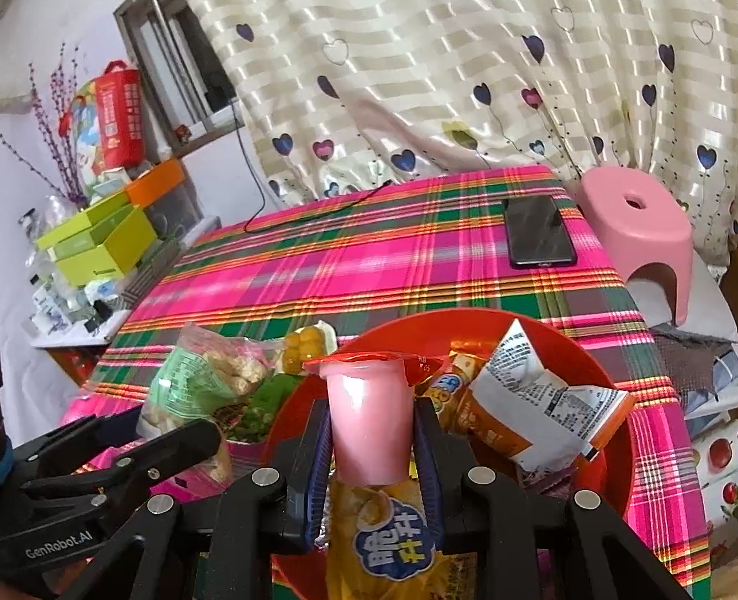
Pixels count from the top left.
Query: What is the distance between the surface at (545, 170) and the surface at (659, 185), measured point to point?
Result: 255 mm.
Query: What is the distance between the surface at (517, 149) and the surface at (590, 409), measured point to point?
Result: 602 mm.
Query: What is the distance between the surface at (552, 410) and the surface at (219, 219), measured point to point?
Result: 994 mm.
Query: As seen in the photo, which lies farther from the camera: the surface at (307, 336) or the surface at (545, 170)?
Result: The surface at (545, 170).
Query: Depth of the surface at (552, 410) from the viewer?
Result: 152 mm.
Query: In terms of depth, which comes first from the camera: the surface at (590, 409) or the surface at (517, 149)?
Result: The surface at (590, 409).
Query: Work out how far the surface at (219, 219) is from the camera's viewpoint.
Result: 945 mm.
